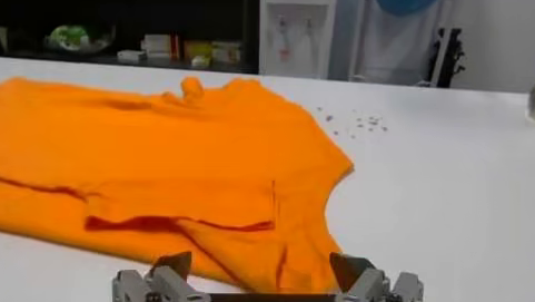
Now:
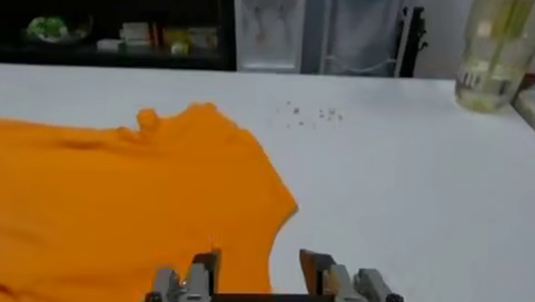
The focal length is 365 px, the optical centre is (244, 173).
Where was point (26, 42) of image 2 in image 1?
[48, 50]
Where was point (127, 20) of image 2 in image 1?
[149, 32]
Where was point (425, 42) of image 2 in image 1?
[461, 66]
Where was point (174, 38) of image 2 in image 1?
[195, 51]
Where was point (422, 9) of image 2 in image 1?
[459, 31]
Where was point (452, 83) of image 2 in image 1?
[523, 95]
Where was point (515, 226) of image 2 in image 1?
out of view
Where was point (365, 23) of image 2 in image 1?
[396, 44]
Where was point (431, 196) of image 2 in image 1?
[522, 234]
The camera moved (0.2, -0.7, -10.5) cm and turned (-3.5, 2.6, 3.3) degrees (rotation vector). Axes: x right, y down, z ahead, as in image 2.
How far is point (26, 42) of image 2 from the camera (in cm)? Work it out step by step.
Same point in image 1: (48, 50)
Lens distortion: small
Without the rotation = (48, 50) rotated by (3.5, -2.6, -3.3) degrees = (14, 34)
Disparity in x = 14 - 26 = -12 px
Pixels from centre = 14 - 244 = -230 px
Depth = (focal length × move right - pixels from centre × move ahead) / disparity = (365 × 0.2 - (-230) × (-10.5)) / (-12) = (73 - 2415) / (-12) = -2342 / (-12) = 195.2 cm
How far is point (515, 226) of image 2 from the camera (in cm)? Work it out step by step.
Same point in image 1: out of view, so can't triangulate
Estimated depth ≈ 36.3 cm
